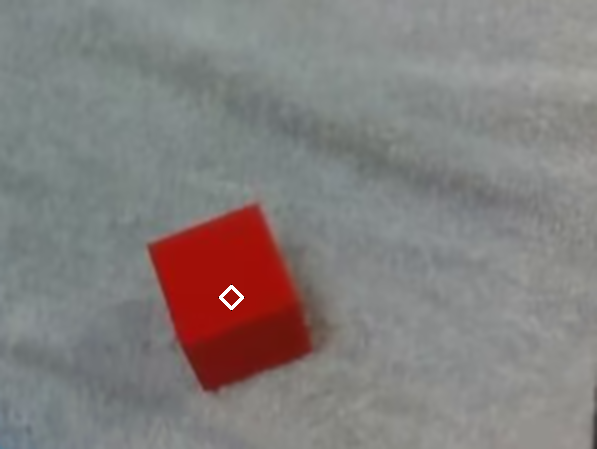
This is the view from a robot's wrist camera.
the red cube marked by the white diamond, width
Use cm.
3.9
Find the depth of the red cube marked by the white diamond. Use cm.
40.1
